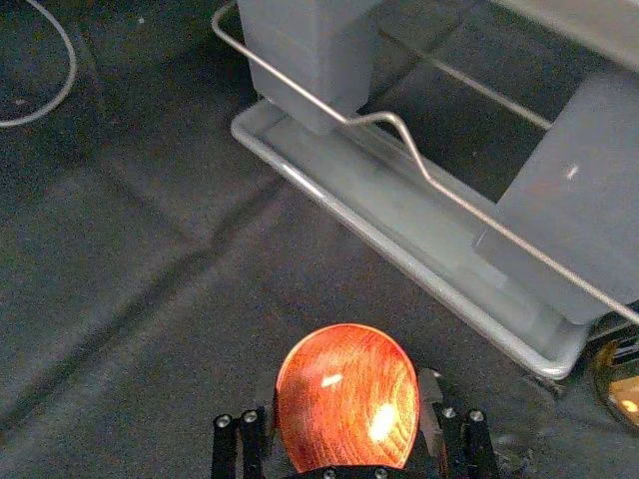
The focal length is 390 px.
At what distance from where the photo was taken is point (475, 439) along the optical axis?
4.92 inches

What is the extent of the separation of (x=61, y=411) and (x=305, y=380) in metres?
0.126

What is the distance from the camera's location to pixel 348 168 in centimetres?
25.3

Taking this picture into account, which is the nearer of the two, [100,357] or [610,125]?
[610,125]

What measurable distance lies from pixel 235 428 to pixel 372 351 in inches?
2.81

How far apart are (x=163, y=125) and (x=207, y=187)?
0.064 m

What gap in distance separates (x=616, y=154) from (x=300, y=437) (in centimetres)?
15.6

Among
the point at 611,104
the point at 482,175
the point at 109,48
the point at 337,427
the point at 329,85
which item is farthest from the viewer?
the point at 109,48

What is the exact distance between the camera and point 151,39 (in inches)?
12.54

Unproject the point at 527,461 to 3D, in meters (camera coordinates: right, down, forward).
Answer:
(0.099, 0.104, 0.184)

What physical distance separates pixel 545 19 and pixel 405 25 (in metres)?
0.276

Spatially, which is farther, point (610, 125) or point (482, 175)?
point (482, 175)

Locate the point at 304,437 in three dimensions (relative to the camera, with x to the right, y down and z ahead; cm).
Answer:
(-0.6, 8.6, 17.0)

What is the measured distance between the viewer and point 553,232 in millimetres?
143

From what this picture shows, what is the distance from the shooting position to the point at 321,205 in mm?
239

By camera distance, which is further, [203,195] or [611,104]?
[203,195]

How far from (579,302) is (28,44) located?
1.358 ft

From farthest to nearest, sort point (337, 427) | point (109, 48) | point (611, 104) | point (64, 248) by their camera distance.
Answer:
point (109, 48) → point (64, 248) → point (337, 427) → point (611, 104)

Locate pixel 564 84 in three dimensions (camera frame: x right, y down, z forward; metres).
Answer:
(0.191, -0.121, 0.302)

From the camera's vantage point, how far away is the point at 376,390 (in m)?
0.172

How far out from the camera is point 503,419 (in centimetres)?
19.2

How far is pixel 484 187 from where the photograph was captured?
0.852ft

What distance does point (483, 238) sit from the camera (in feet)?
0.570
